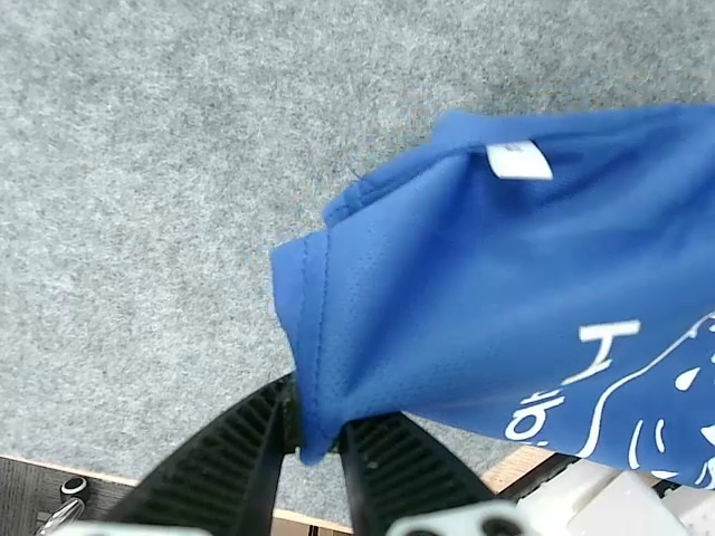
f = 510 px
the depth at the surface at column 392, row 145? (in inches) 7.6 in
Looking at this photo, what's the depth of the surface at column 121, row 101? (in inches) 7.4 in
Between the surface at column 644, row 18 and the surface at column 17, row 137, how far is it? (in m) 0.232 m
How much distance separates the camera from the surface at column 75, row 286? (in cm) 21.8 cm
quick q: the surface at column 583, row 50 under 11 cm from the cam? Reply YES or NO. NO
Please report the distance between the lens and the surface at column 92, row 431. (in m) 0.249 m
